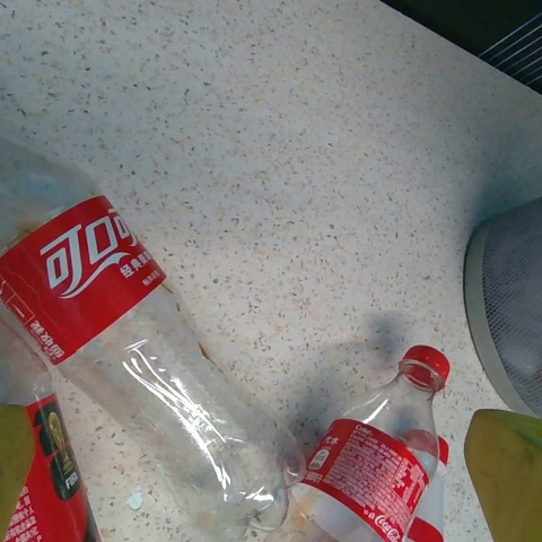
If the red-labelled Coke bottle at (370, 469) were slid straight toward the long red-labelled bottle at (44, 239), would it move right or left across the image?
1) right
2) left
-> 2
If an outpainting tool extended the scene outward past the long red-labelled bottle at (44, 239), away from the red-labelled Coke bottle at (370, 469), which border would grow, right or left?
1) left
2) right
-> 1
